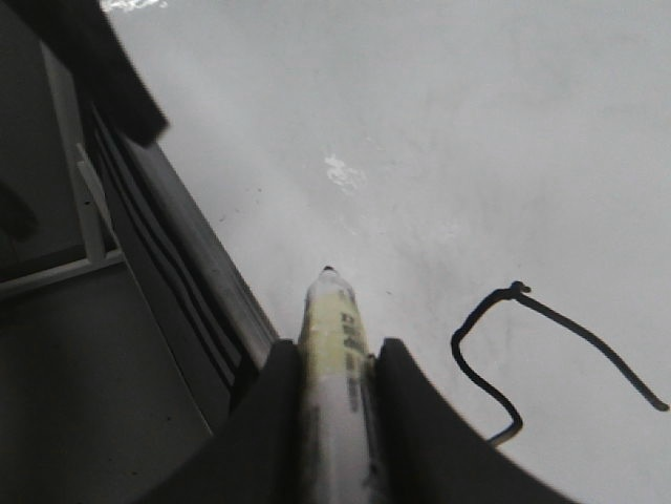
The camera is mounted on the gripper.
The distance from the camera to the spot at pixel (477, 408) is 24.0 centimetres.
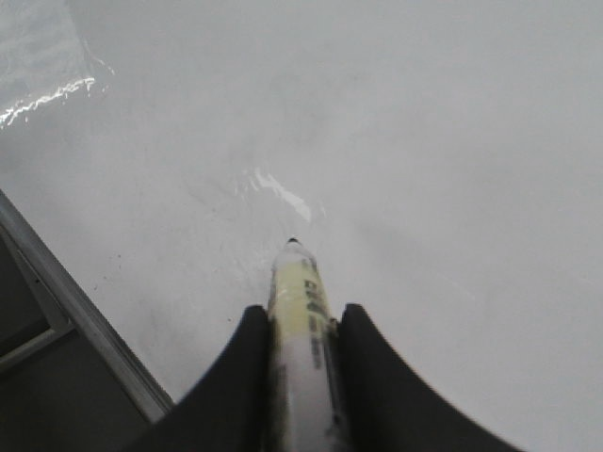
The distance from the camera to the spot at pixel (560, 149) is 21.5 centimetres.
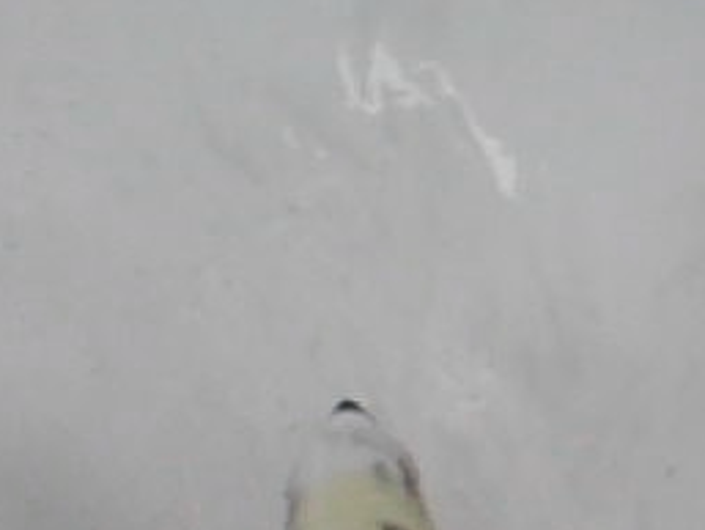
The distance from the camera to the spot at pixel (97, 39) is 27.7 centimetres.
